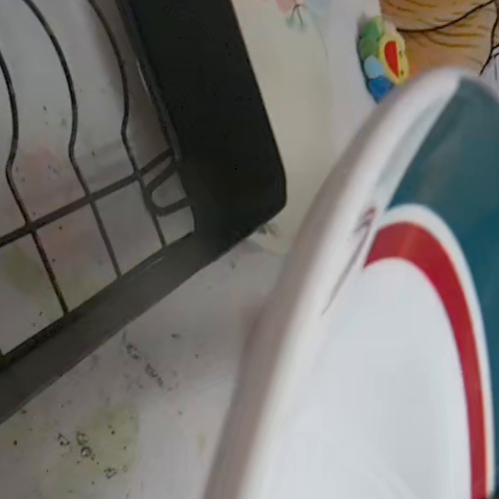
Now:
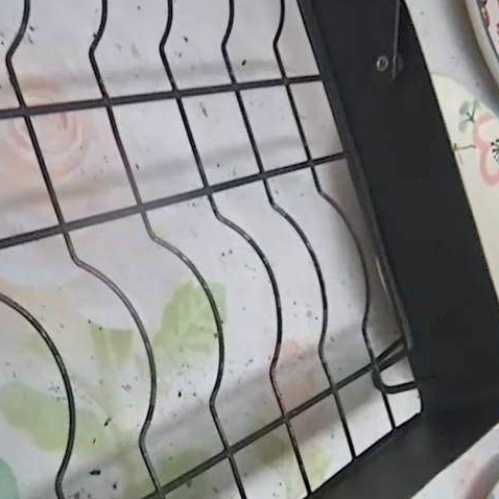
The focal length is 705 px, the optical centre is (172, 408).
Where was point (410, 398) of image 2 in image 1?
[183, 217]
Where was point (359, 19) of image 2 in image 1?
out of view
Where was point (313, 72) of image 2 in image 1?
out of view
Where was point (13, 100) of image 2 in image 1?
out of view
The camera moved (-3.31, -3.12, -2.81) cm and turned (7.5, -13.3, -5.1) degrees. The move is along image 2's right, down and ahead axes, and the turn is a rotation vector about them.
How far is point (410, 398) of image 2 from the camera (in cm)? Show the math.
Same point in image 1: (183, 217)
Lens distortion: small, but non-square pixels can throw off triangulation
Depth ≈ 36.4 cm
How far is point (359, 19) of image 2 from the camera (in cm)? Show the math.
Same point in image 1: out of view, so can't triangulate
Depth ≈ 31.5 cm
